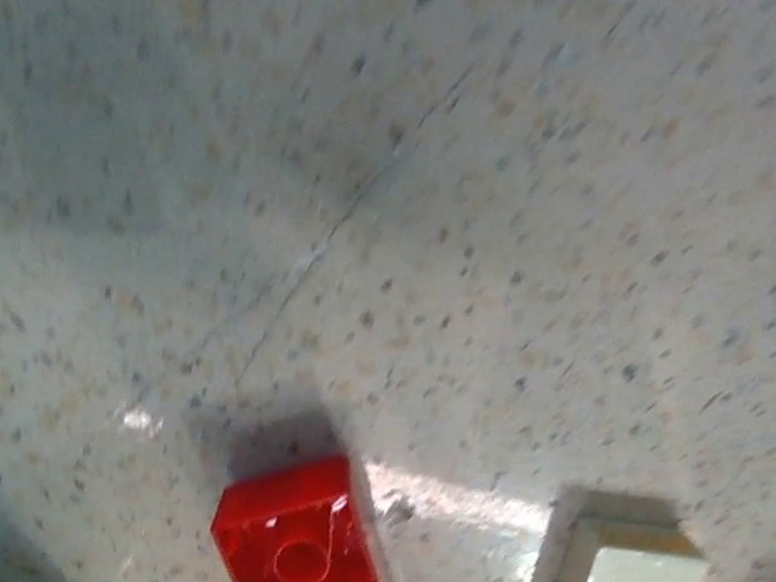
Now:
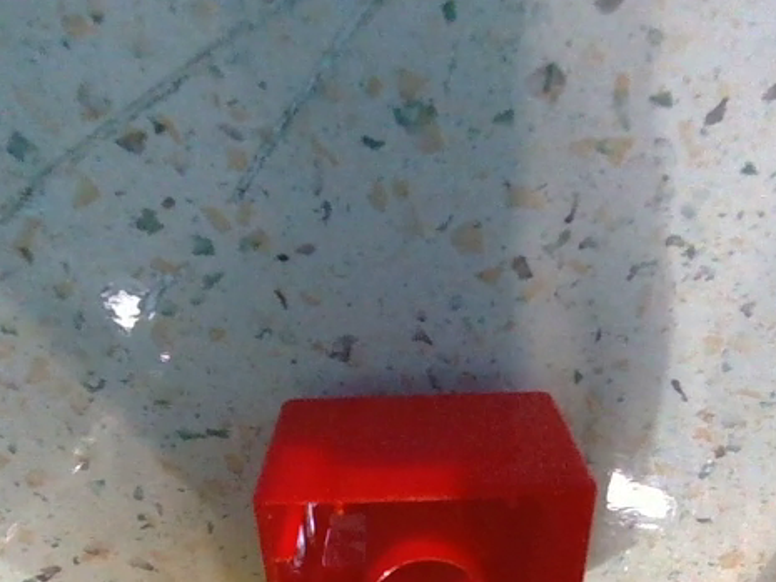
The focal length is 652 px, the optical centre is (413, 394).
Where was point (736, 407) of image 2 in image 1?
[498, 451]
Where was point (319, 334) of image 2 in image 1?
[280, 442]
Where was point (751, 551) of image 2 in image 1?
[533, 528]
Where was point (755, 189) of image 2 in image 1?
[473, 350]
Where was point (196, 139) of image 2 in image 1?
[214, 364]
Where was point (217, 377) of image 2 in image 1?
[233, 469]
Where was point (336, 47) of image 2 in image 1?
[271, 320]
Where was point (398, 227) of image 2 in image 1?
[310, 389]
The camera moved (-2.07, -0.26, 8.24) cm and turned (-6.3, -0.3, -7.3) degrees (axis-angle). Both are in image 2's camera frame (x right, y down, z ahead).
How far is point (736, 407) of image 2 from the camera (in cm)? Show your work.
Match in image 1: (498, 451)
Lens distortion: small
Without the rotation = (498, 451) rotated by (6.3, 0.3, 7.3) degrees = (498, 390)
Disparity in x = 498 - 736 = -238 px
Pixels from centre = 498 - 413 = 85 px
Depth = (focal length · move right - pixels from centre · move ahead) / disparity = (652 · (-2.07) - 85 · 8.24) / (-238) = (-1349.64 - 700.4) / (-238) = -2050.04 / (-238) = 8.6 cm
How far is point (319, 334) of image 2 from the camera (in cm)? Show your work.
Match in image 1: (280, 442)
Lens distortion: small
Without the rotation = (280, 442) rotated by (6.3, 0.3, 7.3) degrees = (283, 353)
Disparity in x = 283 - 319 = -36 px
Pixels from centre = 283 - 413 = -130 px
Depth = (focal length · move right - pixels from centre · move ahead) / disparity = (652 · (-2.07) - (-130) · 8.24) / (-36) = (-1349.64 - (-1071.2)) / (-36) = -278.44 / (-36) = 7.7 cm
